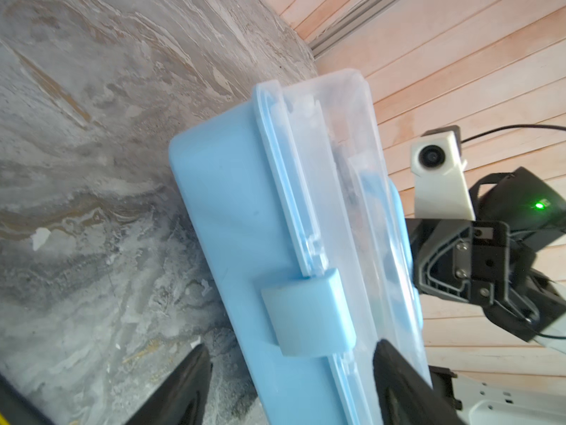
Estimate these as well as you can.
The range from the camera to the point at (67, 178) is 16.4 centimeters.
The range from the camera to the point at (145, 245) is 19.2 centimeters.
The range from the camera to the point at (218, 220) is 14.3 centimeters.
